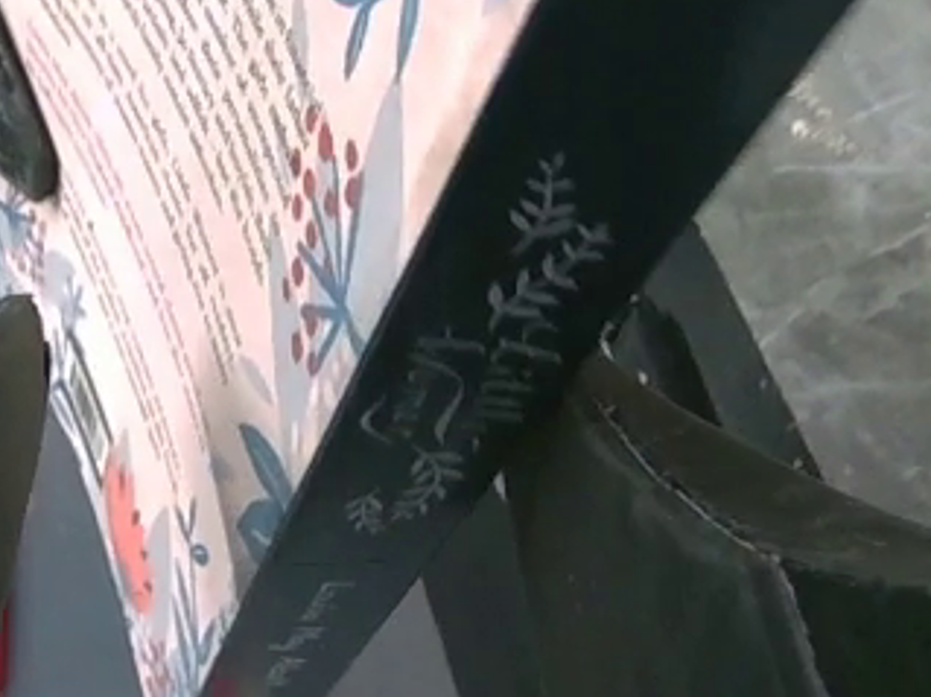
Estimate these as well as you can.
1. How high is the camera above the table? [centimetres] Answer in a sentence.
The lens's height over the table is 35.7cm.
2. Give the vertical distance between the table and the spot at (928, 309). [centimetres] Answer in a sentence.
Relative to the table, the height of the spot at (928, 309) is 0.0cm.
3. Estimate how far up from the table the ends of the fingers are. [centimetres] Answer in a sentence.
The fingertips are 25.8cm off the table.
